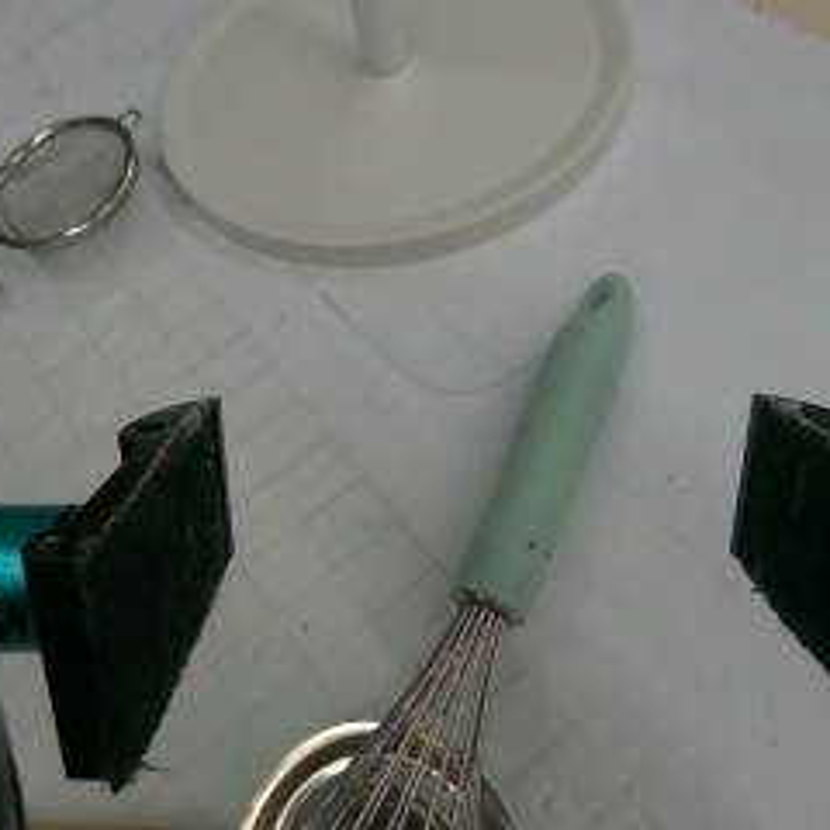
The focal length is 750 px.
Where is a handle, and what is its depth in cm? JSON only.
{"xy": [499, 575], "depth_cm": 18.9}
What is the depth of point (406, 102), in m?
0.312
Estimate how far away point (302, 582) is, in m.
0.230
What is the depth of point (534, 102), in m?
0.300
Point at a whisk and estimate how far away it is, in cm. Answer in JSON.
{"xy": [406, 786], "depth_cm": 18.8}
